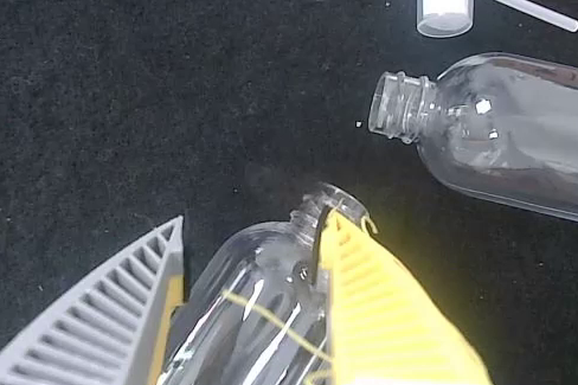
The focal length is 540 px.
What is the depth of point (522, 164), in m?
0.141
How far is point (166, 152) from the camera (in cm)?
17.9
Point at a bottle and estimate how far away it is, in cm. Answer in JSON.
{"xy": [517, 130], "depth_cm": 14.2}
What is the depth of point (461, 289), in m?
0.167
